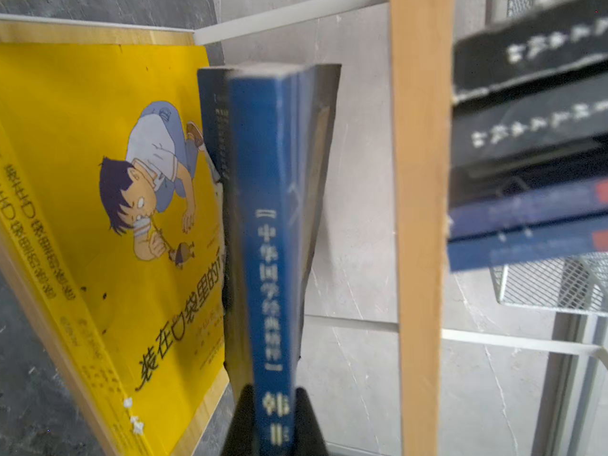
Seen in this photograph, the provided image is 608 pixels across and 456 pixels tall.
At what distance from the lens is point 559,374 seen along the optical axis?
47.3cm

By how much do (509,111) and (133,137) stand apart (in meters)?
0.163

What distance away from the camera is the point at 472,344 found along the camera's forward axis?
1.614 ft

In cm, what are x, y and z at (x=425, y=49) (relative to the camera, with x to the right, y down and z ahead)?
(2.4, -3.4, 6.5)

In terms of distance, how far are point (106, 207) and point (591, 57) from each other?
0.177m

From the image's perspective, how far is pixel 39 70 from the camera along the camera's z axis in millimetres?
118

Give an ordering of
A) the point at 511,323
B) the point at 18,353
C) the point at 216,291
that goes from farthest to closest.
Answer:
1. the point at 511,323
2. the point at 216,291
3. the point at 18,353

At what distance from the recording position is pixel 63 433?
18.9 centimetres

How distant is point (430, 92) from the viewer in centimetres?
6.9

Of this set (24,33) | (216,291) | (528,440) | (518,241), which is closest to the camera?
(518,241)

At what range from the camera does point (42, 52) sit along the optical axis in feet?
0.388

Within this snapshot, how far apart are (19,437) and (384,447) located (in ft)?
2.009

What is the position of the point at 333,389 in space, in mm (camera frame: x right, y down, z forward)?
(49, 273, 593)

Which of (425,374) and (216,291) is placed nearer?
(425,374)

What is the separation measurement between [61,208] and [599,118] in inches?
6.99

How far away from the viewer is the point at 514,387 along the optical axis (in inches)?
19.83

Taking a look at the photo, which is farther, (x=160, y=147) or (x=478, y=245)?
(x=160, y=147)

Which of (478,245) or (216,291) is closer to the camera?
(478,245)

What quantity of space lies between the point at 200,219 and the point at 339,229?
0.274 meters

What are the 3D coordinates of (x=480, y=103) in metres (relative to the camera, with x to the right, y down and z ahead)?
(0.044, -0.029, 0.084)

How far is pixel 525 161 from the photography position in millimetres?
85

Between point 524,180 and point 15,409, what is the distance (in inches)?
9.73

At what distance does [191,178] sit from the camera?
0.208 m
